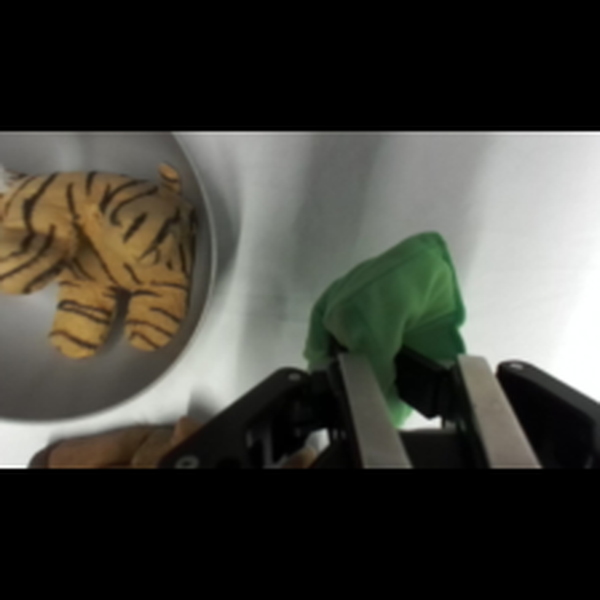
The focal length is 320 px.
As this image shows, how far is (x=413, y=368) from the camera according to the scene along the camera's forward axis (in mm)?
127

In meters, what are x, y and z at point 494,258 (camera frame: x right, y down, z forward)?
(0.126, -0.030, 0.211)

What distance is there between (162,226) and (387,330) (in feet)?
0.315

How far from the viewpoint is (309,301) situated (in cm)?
21.0

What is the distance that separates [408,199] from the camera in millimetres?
200

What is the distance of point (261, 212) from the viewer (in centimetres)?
19.6

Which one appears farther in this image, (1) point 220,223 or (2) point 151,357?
(1) point 220,223

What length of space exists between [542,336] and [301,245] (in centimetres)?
17.9

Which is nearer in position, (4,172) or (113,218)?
(113,218)

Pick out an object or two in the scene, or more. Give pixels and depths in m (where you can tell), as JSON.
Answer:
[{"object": "striped tiger toy", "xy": [95, 261], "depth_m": 0.158}, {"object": "green triangle", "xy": [389, 301], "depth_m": 0.126}, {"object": "grey bowl", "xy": [207, 242]}]

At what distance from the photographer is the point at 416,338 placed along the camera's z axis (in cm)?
13.9

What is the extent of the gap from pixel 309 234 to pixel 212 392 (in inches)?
4.88

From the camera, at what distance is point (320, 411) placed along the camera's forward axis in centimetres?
11.1

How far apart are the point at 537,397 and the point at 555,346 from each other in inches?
6.58

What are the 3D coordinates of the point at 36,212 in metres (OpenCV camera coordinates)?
(-0.109, -0.038, 0.133)

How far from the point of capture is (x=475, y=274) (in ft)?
0.699

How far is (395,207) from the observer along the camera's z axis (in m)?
0.200

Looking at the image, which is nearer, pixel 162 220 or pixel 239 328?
pixel 162 220
